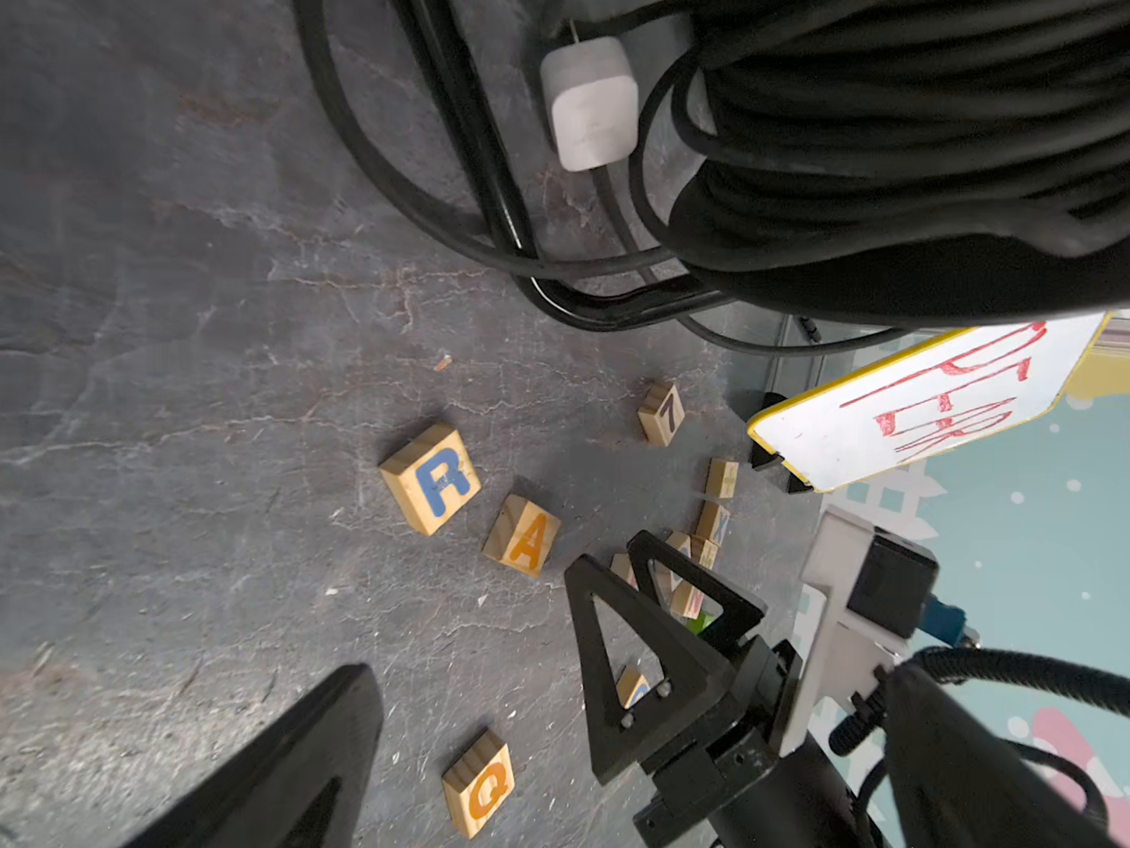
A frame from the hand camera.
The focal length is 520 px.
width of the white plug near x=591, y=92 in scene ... 3.7 centimetres
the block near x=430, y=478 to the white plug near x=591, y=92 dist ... 15.7 centimetres
